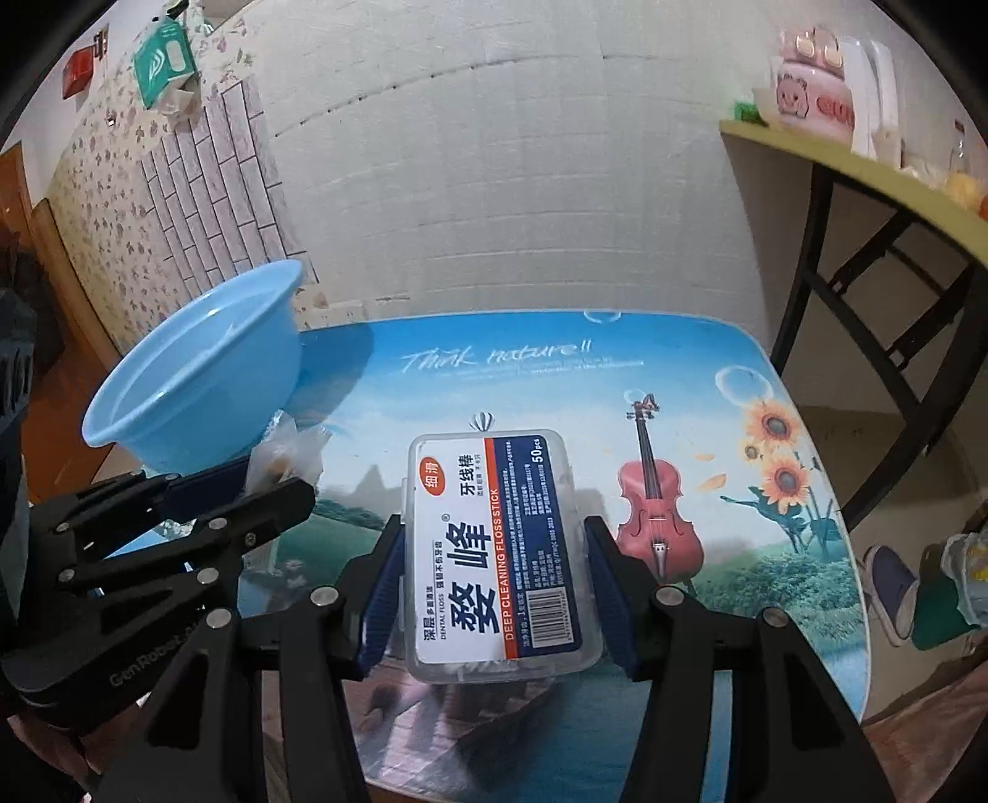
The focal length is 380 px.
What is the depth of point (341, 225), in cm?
70.9
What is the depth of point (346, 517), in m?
0.203
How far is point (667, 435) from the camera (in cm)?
21.5
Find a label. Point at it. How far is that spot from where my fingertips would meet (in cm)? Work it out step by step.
Where the fingertips would meet: at (498, 528), depth ≈ 12.9 cm
Label: at (488, 550), depth ≈ 10.1 cm
Ahead = object depth - fingertip depth = 10.1 - 12.9 = -2.8 cm
Right of the fingertips ≈ -0.3 cm
Down from the fingertips ≈ -0.2 cm
Straight-line distance = √(ahead² + right² + down²) = √((-2.8)² + (-0.3)² + (-0.2)²) = 2.8 cm
